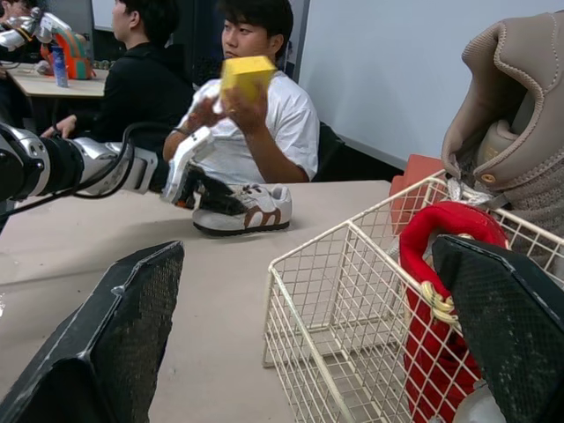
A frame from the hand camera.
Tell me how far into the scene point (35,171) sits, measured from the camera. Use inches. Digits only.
12.7
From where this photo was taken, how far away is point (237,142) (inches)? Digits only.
35.1
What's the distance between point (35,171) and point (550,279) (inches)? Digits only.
15.1
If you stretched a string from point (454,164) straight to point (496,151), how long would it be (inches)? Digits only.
1.2
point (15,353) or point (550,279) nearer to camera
point (550,279)
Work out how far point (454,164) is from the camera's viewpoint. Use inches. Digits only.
9.8
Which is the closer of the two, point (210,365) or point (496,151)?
point (496,151)
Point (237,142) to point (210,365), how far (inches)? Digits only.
26.6
